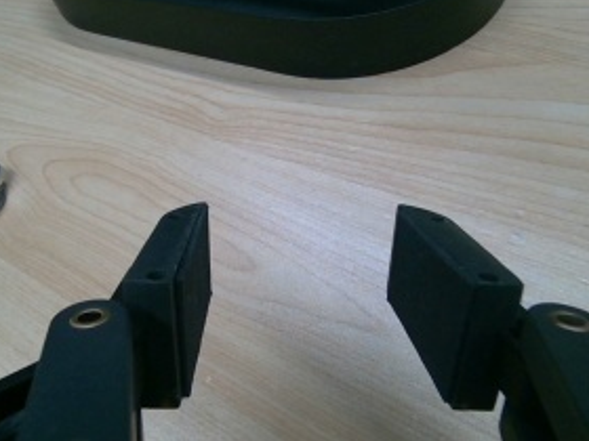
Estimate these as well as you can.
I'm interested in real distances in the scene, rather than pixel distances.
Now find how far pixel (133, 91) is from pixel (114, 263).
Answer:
Just about 104 mm.
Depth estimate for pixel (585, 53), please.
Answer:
Close to 192 mm.
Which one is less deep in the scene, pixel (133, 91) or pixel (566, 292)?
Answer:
Pixel (566, 292) is in front.
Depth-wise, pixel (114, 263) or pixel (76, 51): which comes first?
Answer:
Closer: pixel (114, 263)
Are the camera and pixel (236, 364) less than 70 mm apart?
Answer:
Nope
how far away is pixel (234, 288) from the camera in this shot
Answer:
Approximately 157 mm.
